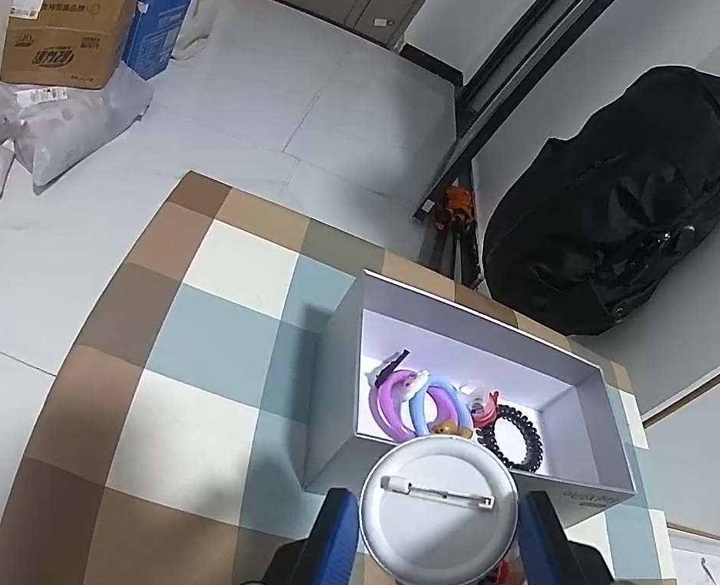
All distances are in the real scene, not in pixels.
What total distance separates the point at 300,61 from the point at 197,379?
1719 millimetres

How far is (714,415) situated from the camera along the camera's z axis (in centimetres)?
48.2

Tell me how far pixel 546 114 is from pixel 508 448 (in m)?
1.097

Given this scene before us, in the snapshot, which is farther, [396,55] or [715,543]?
[396,55]

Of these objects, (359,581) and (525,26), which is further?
(525,26)

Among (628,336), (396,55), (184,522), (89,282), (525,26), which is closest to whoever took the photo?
(184,522)

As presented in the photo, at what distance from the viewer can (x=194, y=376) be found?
23.2cm

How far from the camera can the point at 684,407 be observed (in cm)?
47.8

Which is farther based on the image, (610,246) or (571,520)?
(610,246)

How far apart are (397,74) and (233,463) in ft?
7.070

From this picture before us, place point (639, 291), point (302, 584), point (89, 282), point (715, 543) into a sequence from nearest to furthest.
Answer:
point (302, 584) → point (639, 291) → point (89, 282) → point (715, 543)

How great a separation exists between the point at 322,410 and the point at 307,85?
5.084 ft

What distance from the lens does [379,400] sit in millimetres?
262

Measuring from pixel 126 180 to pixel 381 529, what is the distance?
98.4cm

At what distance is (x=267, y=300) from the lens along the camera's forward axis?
0.287 metres

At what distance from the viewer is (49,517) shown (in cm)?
15.3

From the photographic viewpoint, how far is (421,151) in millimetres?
1579

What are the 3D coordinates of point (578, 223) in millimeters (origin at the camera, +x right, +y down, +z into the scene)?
(261, -93, 535)

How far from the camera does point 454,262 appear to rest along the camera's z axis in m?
1.159

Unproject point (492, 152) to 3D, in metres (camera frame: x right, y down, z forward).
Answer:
(0.387, -0.442, 1.380)

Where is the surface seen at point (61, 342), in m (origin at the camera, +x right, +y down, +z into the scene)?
(-0.467, 0.050, 0.632)

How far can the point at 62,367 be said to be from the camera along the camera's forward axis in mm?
201

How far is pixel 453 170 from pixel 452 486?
1.072 m
